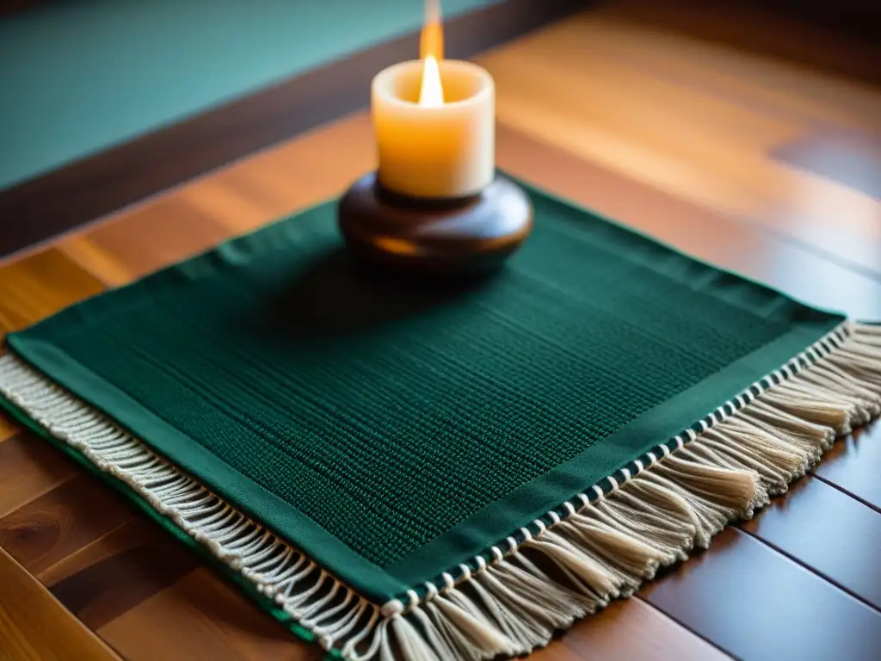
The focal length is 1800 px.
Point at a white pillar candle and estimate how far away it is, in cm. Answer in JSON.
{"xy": [434, 129], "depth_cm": 98.4}
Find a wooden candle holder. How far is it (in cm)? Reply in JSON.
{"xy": [435, 227], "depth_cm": 99.4}
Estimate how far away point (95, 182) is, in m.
1.174
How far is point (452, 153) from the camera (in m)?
0.991
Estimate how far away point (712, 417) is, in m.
0.917
